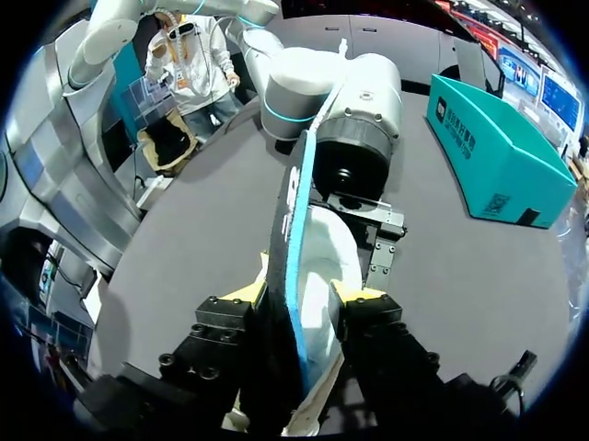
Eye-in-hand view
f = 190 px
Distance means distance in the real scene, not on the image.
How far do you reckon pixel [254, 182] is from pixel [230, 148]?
16.7 centimeters.
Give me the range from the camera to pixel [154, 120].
143.3 centimeters.
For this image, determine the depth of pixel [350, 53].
163.2 centimeters.
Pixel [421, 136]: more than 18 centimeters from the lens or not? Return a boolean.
True
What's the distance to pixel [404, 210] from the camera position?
25.2 centimeters.
